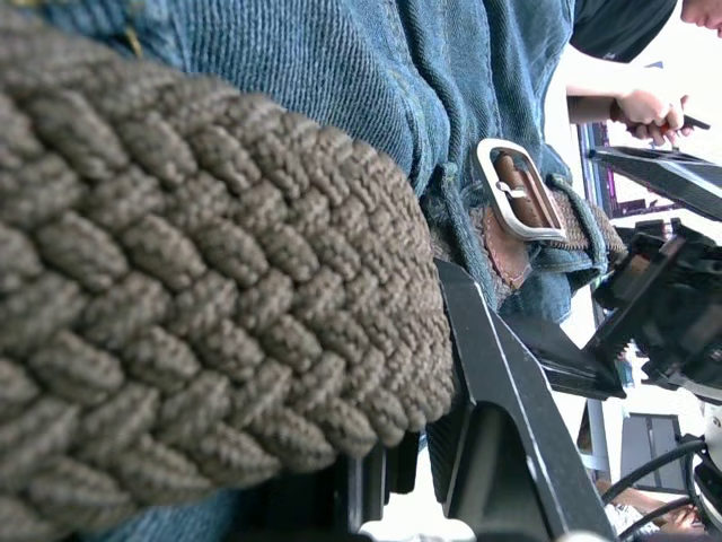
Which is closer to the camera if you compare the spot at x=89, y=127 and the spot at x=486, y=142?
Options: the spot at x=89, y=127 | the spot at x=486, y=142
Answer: the spot at x=89, y=127
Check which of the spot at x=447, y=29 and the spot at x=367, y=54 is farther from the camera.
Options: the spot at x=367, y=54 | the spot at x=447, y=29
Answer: the spot at x=447, y=29
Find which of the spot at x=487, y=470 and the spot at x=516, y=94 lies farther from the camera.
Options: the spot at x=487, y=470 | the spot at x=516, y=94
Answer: the spot at x=516, y=94
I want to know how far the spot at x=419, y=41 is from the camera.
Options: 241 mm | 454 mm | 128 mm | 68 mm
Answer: 128 mm
